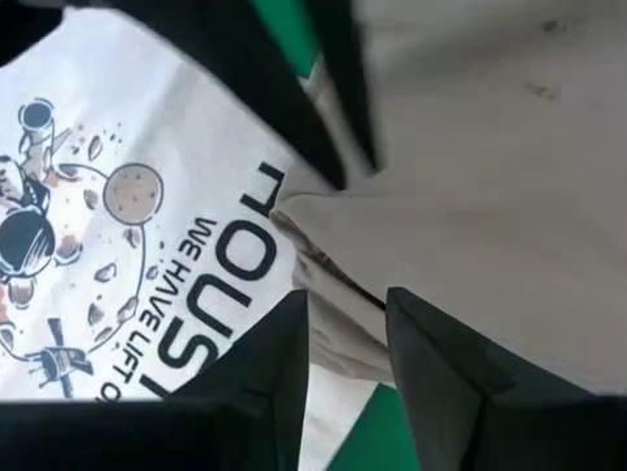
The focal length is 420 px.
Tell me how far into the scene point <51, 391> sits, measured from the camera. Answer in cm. Its depth is about 23.1 cm.
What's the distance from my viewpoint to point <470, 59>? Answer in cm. Roughly 19.7 cm.
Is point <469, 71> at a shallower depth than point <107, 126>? yep
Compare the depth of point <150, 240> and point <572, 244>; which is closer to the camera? Closer: point <572, 244>
